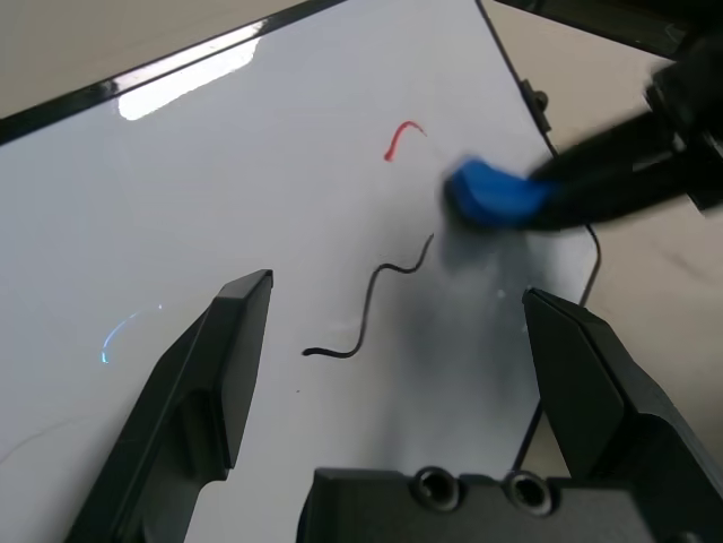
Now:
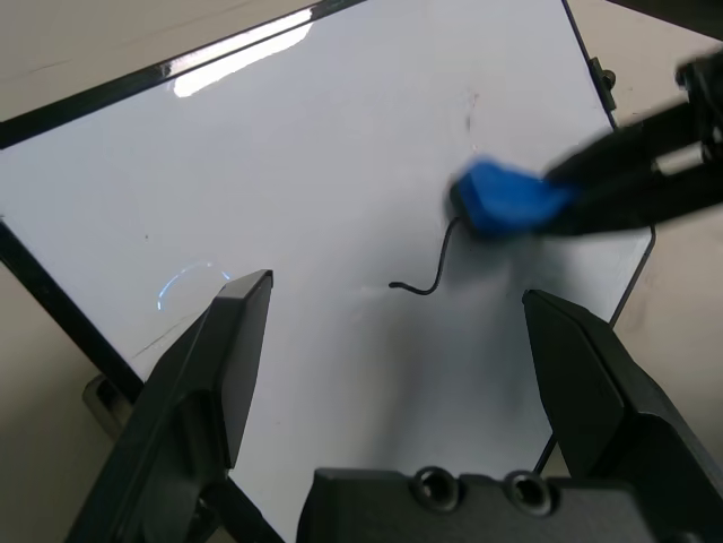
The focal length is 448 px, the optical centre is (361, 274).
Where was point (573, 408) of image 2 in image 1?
on the gripper
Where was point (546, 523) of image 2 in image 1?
on the gripper
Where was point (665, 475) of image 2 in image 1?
on the gripper
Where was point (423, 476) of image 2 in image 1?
on the gripper
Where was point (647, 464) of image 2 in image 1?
on the gripper
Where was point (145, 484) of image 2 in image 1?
on the gripper
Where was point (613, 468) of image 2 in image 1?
on the gripper
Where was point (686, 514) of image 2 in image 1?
on the gripper
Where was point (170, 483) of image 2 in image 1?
on the gripper
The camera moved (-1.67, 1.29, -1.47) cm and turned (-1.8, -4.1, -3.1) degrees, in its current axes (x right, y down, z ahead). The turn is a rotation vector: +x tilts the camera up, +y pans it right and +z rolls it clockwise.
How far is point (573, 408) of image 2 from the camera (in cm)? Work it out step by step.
In image 1: it moves with the camera, so can't triangulate
Depth by eye ≈ 9.6 cm
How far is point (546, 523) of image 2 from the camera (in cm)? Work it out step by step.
In image 1: it moves with the camera, so can't triangulate
Depth by eye ≈ 5.6 cm
